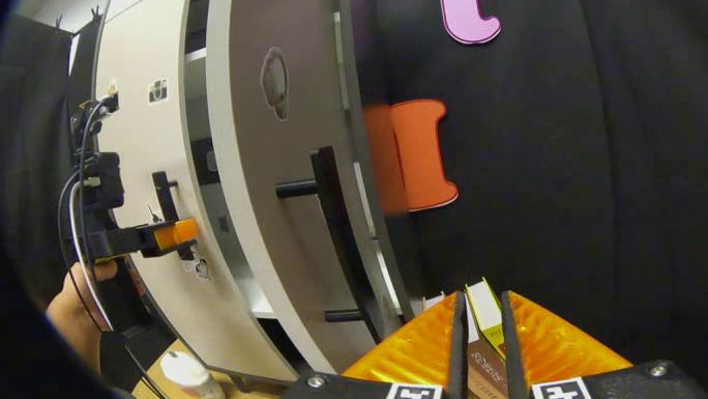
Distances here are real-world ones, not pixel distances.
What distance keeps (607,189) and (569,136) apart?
7.94 inches

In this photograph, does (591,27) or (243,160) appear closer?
(243,160)

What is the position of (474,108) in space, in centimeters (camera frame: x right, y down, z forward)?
(28.5, -24.9, 72.6)

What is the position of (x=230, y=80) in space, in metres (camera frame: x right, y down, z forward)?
(-0.063, -0.058, 0.141)

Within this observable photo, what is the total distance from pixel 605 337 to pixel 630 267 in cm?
33.7

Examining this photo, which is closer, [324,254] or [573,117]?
[324,254]

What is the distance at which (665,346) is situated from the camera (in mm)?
548

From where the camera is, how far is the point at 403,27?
714 millimetres

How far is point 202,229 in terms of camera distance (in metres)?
0.459

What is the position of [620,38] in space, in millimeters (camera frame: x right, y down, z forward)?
(628, -440, 515)

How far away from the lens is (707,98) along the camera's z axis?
327 mm

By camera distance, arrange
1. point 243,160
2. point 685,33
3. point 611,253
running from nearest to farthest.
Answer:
point 243,160 < point 685,33 < point 611,253

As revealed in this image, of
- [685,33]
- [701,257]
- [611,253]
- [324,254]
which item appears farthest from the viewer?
[611,253]

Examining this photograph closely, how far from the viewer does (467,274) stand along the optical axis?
0.825 metres

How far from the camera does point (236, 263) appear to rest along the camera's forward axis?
75.2 cm

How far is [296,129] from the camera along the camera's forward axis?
22.7 centimetres

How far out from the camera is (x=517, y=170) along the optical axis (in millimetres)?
735

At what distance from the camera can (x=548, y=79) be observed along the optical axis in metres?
0.661

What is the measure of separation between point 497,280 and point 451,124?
0.487 metres

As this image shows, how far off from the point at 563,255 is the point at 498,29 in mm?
715

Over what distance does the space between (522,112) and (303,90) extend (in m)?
0.653

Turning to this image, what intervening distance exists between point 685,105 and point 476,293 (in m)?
0.617

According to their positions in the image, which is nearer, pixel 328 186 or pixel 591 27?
pixel 328 186
